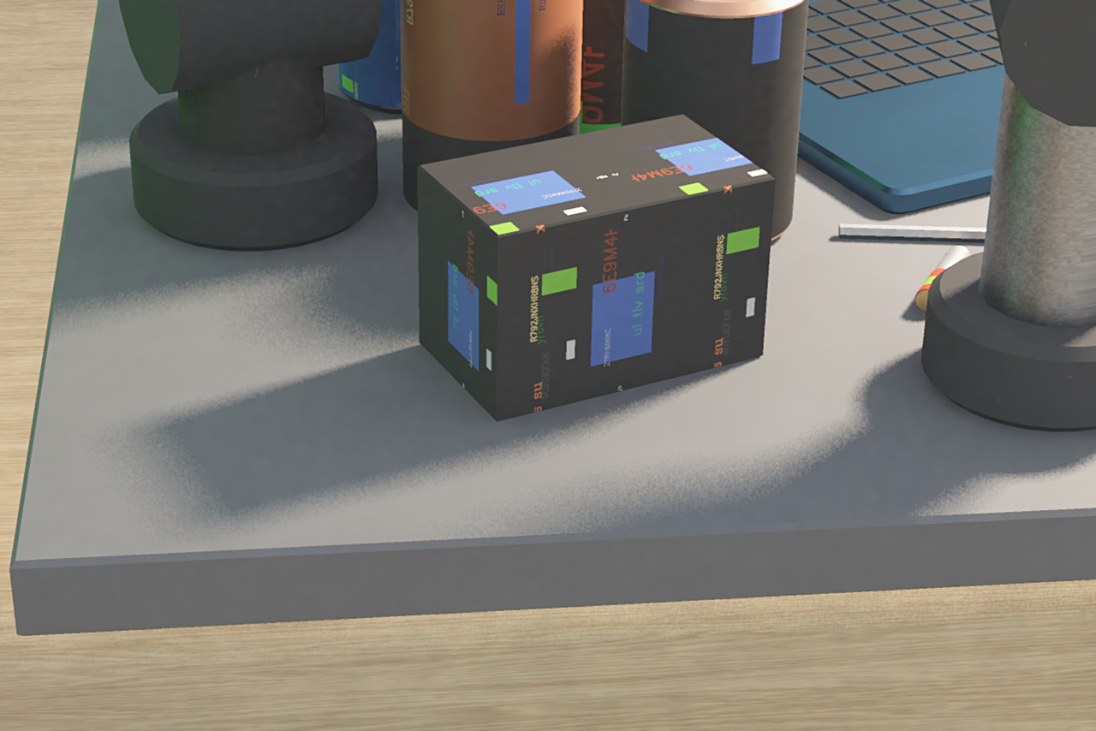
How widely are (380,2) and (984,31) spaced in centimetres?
35.9

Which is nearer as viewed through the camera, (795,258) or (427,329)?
(427,329)

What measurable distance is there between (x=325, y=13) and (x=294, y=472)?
216 mm

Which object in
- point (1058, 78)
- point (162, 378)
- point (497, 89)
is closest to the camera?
point (1058, 78)

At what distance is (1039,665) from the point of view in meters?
2.097

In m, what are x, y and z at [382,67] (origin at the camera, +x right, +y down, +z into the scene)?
(-0.076, -0.137, 1.067)

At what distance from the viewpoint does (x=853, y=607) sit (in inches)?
85.53

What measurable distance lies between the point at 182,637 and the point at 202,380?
4.245 ft

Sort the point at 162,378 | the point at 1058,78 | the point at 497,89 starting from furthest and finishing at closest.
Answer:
the point at 497,89 → the point at 162,378 → the point at 1058,78

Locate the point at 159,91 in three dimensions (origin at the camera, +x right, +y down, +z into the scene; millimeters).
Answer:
(-157, -111, 940)

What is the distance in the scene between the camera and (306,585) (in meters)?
0.768

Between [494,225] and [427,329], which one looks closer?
[494,225]

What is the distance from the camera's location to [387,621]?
7.019 feet

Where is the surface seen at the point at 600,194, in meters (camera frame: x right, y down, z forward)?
(0.019, -0.061, 0.829)

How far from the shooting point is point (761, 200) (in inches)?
33.34

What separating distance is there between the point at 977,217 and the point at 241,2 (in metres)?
0.326

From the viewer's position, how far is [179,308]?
0.908 meters

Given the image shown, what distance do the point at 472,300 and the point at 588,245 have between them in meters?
0.047

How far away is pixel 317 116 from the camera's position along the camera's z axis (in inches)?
37.99

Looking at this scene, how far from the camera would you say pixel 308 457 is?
0.812 metres

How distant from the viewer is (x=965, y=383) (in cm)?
83.9

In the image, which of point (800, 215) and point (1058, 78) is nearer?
point (1058, 78)

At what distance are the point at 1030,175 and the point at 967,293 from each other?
0.202 ft
